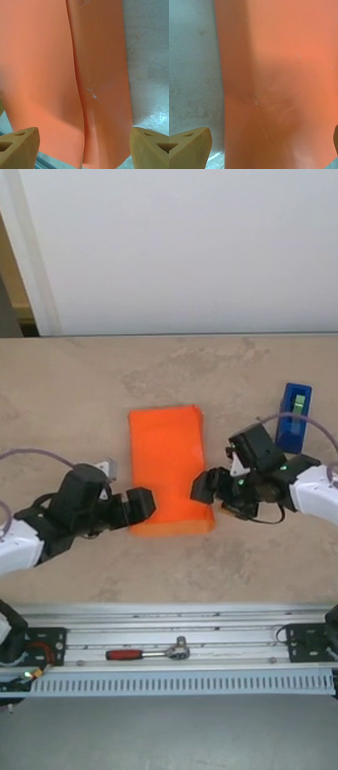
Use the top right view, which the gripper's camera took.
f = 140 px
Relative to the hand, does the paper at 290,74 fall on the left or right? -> Right
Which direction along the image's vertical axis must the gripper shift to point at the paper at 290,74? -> Up
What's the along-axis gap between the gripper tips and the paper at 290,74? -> 3.4 centimetres
